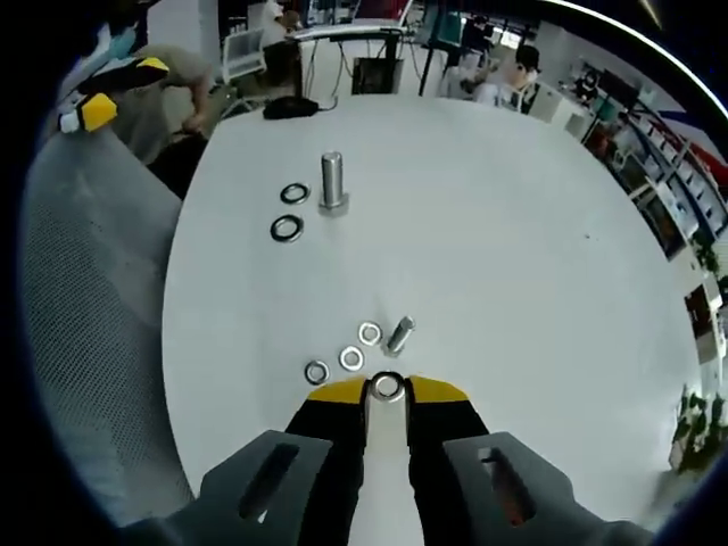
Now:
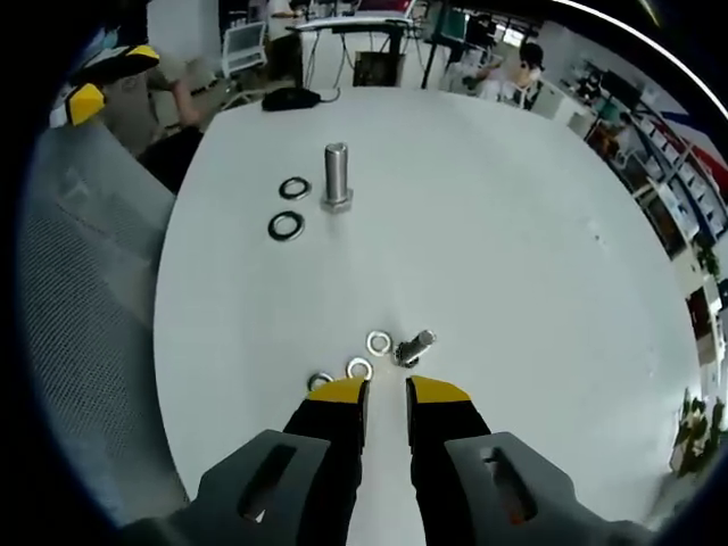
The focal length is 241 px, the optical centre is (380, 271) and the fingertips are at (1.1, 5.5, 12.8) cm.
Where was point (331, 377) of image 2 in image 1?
[326, 365]
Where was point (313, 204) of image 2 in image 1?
[311, 208]
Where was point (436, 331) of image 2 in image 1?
[415, 318]
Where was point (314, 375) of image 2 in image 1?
[310, 363]
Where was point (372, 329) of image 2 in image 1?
[364, 320]
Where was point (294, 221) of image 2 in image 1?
[293, 223]
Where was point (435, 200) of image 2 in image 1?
[426, 203]
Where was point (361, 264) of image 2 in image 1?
[354, 262]
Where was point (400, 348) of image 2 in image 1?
[390, 339]
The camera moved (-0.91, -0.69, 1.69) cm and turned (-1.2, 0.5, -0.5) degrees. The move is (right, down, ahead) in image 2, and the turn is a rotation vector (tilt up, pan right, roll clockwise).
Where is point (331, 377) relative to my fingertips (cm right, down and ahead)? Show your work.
In image 1: (326, 365)
Lens distortion: too large to triangulate
Depth: about 15.2 cm
Right of the camera: about -3.3 cm
Down from the camera: about 7.3 cm
From the fingertips = (right, down, depth) - fingertips = (-3.3, 7.3, 15.2) - (1.1, 5.5, 12.8) = (-4.4, 1.8, 2.4) cm
Between the fingers? no
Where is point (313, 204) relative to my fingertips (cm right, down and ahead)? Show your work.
In image 1: (311, 208)
Lens distortion: small
With the camera's turn undone = (311, 208) rotated by (1.2, -0.5, 0.5) degrees = (309, 202)
Parallax in x = 309 - 313 = -4 px, too small to triangulate
Depth: about 22.5 cm
Right of the camera: about -6.6 cm
Down from the camera: about -6.7 cm
From the fingertips = (right, down, depth) - fingertips = (-6.6, -6.7, 22.5) - (1.1, 5.5, 12.8) = (-7.7, -12.2, 9.7) cm
Between the fingers? no
